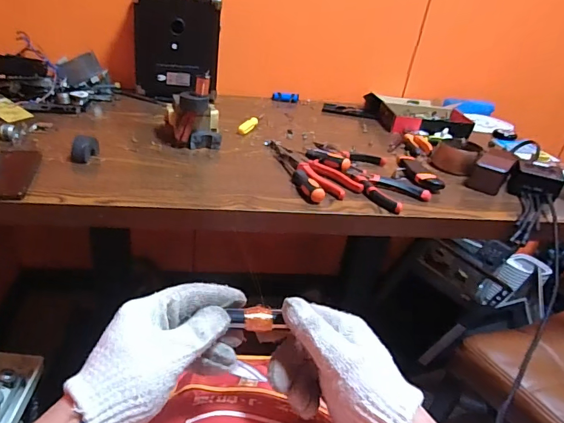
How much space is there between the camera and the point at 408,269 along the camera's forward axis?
119.1 centimetres

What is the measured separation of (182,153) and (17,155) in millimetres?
281

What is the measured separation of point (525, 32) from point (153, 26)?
4.128ft

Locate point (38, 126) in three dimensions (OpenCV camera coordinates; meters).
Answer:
(-0.486, -0.169, 0.783)

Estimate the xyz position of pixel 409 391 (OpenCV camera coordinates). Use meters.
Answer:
(0.097, 0.140, 0.329)

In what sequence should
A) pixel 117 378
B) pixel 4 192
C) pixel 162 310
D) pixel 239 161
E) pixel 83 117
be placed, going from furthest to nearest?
pixel 83 117
pixel 239 161
pixel 4 192
pixel 162 310
pixel 117 378

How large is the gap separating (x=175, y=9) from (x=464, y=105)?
86.5cm

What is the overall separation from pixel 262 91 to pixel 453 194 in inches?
27.45

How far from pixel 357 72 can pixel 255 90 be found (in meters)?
0.30

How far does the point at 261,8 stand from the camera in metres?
1.17

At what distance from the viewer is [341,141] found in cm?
96.3

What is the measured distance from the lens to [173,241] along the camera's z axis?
1.36 m

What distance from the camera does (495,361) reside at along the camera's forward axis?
2.746ft

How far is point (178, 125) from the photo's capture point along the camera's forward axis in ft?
2.58

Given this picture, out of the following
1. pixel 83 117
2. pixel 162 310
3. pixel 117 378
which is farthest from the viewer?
pixel 83 117

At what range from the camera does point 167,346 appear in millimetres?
308

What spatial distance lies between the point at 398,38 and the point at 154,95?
0.67 m

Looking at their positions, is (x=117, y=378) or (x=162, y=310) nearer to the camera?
(x=117, y=378)

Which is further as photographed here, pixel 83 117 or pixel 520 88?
pixel 520 88

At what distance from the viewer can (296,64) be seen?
1.27 m

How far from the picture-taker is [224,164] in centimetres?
76.6

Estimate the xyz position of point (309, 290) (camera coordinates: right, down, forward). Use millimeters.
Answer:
(74, 236, 1235)

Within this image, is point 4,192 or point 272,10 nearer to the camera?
point 4,192
